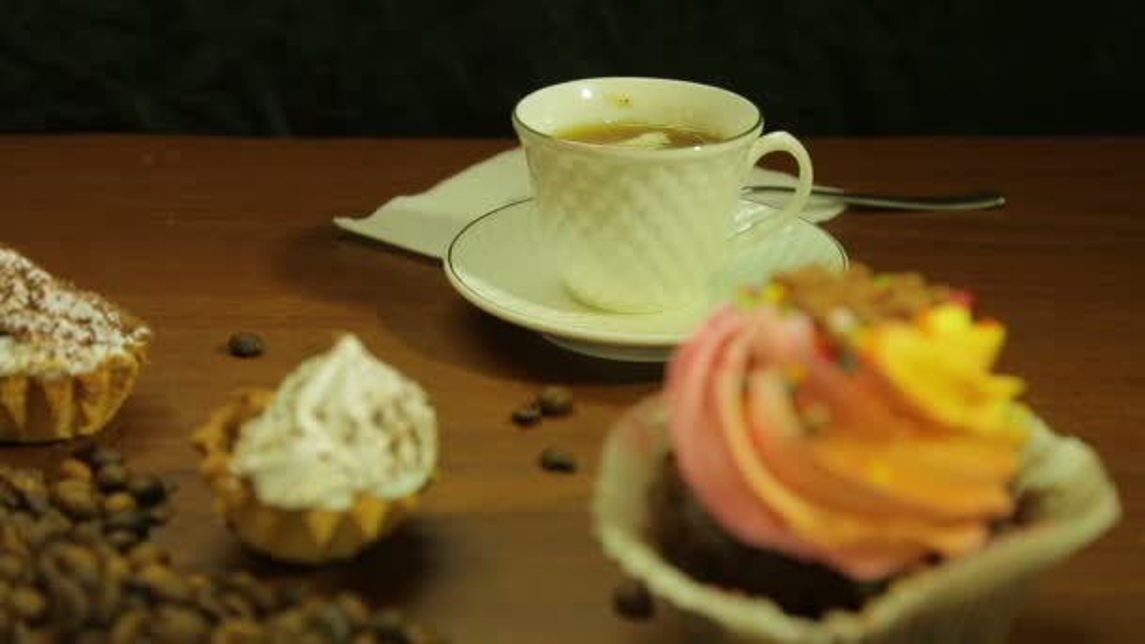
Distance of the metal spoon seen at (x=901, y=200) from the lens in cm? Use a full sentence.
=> The z-distance from the camera to the metal spoon seen at (x=901, y=200) is 88.5 centimeters.
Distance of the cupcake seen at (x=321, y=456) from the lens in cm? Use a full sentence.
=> The z-distance from the camera to the cupcake seen at (x=321, y=456) is 63.6 centimeters.
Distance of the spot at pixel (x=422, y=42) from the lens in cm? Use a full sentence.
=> The z-distance from the camera to the spot at pixel (x=422, y=42) is 105.5 centimeters.
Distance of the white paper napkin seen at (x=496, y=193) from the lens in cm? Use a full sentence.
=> The z-distance from the camera to the white paper napkin seen at (x=496, y=193) is 88.9 centimeters.
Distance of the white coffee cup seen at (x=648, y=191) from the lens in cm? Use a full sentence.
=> The z-distance from the camera to the white coffee cup seen at (x=648, y=191) is 75.2 centimeters.
